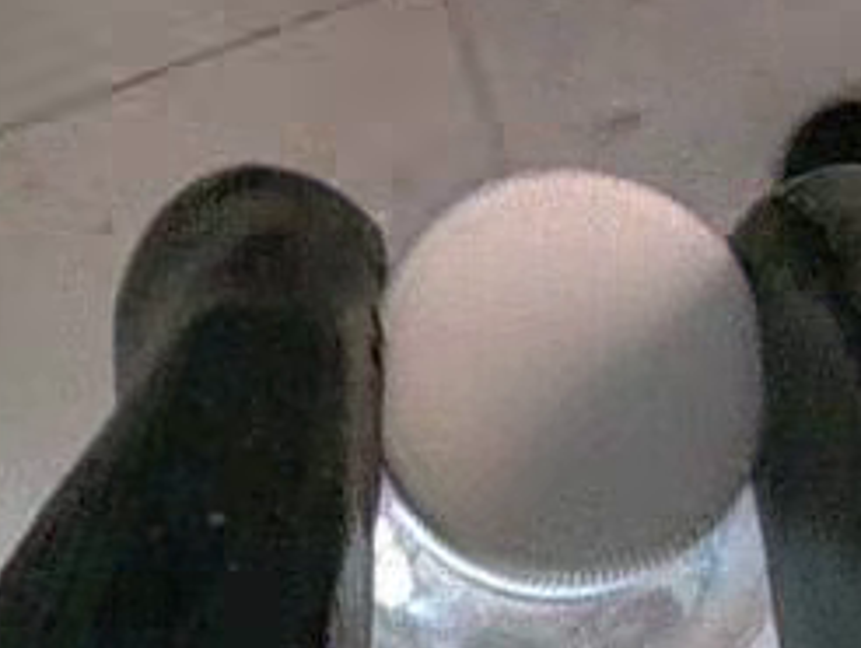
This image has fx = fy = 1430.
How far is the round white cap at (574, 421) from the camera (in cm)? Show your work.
Real size ~ 2.6 cm
Endpoints: (574, 173), (574, 576)
Size in pixels = 576 - 173 = 403 px
Depth = focal length * real size / size in pixels = 1430 * 2.6 / 403 = 9.2 cm
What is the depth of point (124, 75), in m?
0.665
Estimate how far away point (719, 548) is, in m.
0.101
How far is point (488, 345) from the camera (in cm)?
9.1
